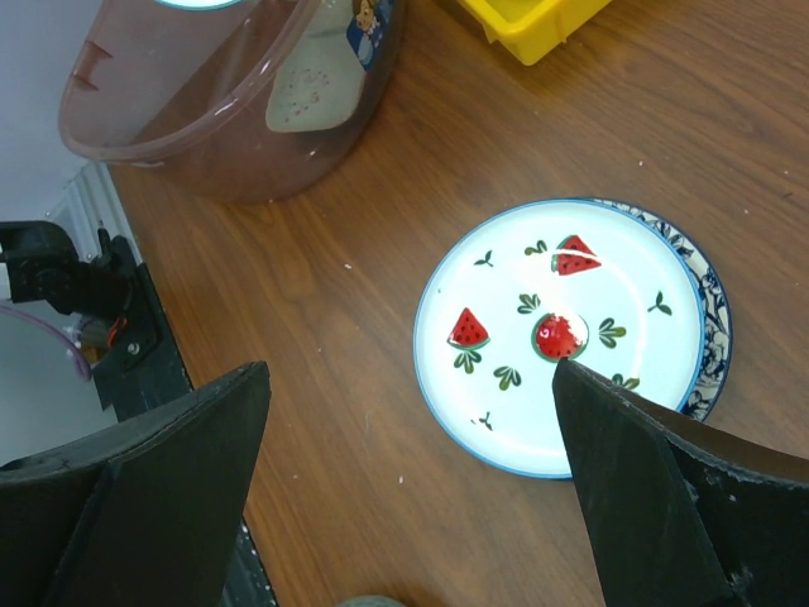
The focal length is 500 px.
The lateral shift required before the jaws line up with the watermelon-patterned plate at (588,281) is 0.129 metres to the right.
The remaining forward travel before the fingers are even with the watermelon-patterned plate is 0.170 metres.
The arm's lateral step to align the jaws with the yellow tray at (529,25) is 0.098 metres to the right.
The z-distance from the camera to the yellow tray is 0.416 metres.
